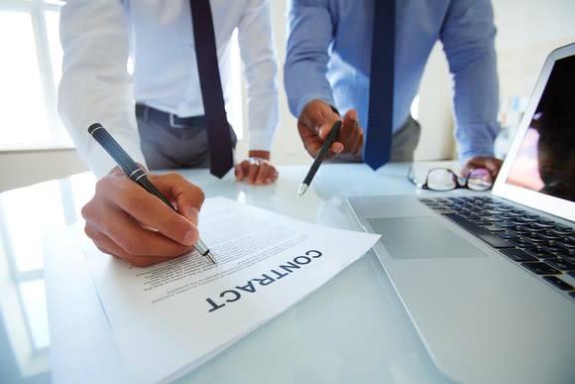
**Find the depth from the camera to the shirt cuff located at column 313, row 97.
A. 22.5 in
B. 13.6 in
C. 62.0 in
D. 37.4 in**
A. 22.5 in

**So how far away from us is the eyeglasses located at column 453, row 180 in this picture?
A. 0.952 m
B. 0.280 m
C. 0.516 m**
C. 0.516 m

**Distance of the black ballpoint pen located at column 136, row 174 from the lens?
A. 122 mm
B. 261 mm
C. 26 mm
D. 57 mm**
B. 261 mm

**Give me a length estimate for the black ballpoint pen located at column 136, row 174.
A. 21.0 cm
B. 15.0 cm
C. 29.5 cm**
B. 15.0 cm

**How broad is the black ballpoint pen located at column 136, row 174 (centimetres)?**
1.1 cm.

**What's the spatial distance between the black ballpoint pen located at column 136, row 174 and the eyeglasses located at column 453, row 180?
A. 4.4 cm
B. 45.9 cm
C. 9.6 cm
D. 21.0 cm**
B. 45.9 cm

